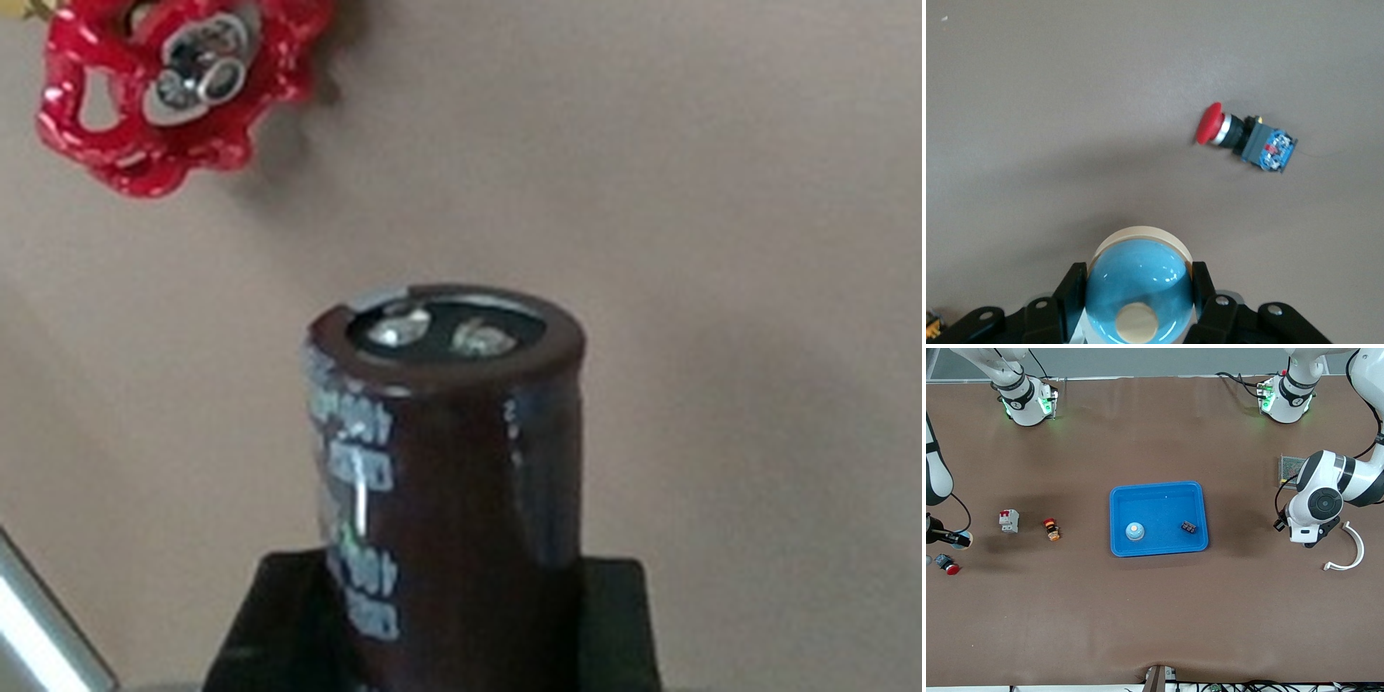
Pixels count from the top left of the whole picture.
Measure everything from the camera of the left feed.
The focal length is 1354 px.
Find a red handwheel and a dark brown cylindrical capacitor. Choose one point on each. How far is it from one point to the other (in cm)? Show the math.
Red handwheel: pixel (122, 0), depth ≈ 19.4 cm
Dark brown cylindrical capacitor: pixel (442, 574), depth ≈ 13.8 cm
Difference across the image ≈ 8.3 cm
Depth difference = 19.4 - 13.8 = 5.6 cm
Total distance = √(difference across the image² + depth difference²) = √(8.3² + 5.6²) = 10.0 cm
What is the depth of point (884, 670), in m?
0.231
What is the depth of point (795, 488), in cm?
22.8
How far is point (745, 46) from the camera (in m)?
0.212
